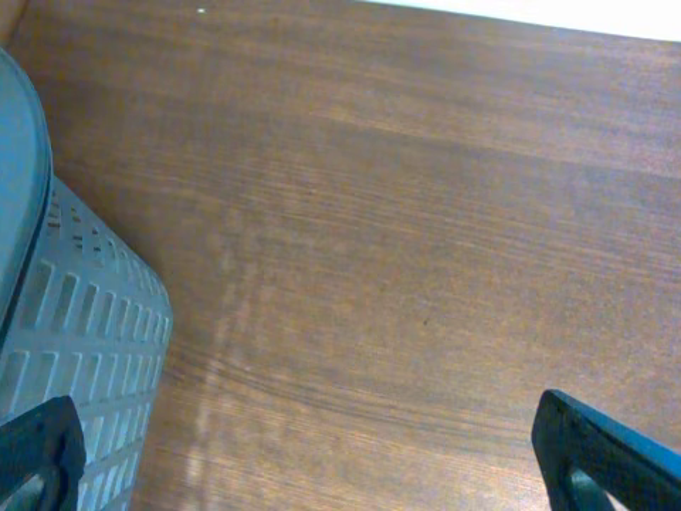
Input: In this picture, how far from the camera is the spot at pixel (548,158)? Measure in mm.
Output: 447
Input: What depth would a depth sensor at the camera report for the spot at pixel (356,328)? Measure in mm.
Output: 410
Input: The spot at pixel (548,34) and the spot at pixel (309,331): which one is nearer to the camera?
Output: spot at pixel (309,331)
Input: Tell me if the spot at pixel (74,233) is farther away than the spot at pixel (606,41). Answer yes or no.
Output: No
